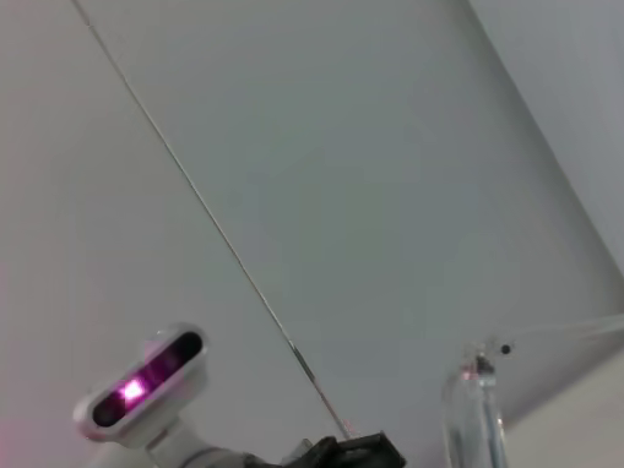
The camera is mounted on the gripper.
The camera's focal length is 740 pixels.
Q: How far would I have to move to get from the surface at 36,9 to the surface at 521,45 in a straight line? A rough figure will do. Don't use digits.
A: four hundred ninety-seven millimetres
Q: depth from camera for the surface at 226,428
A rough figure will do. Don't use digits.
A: eight hundred twenty-seven millimetres
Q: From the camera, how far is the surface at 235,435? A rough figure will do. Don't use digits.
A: eight hundred twenty-nine millimetres
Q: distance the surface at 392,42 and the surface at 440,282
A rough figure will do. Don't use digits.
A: two hundred seventy-four millimetres
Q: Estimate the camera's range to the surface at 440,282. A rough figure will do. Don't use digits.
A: eight hundred forty-seven millimetres
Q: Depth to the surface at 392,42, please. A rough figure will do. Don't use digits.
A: eight hundred sixteen millimetres
